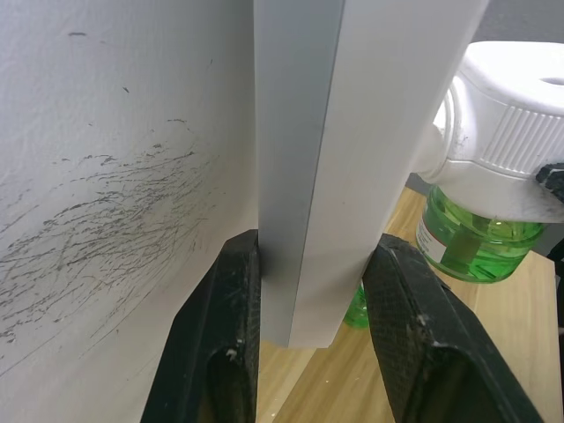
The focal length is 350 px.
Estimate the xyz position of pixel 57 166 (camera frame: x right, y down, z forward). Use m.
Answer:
(-0.044, -0.009, 0.067)

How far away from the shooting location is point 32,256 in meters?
0.072

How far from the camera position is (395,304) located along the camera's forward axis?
7.0cm

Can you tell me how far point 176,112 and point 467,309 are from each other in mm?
75

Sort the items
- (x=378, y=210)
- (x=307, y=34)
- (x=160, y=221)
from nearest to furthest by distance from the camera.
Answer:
(x=307, y=34), (x=378, y=210), (x=160, y=221)

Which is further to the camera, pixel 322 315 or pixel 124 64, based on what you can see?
pixel 322 315

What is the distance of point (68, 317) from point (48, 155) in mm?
47

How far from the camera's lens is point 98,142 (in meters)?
0.071

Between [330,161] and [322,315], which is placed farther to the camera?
[322,315]

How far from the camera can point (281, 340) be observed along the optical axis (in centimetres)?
11.6

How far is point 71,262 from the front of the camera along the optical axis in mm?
81

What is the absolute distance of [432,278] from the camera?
6.9cm

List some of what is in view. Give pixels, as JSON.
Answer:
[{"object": "green liquid bottle", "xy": [471, 242]}]

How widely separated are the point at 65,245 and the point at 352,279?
68 millimetres

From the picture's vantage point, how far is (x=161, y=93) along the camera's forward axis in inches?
3.02

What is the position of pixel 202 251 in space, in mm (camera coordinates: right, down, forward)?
(-28, 14, 122)

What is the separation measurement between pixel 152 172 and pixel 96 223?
1.8cm

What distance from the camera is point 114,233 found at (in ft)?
0.286
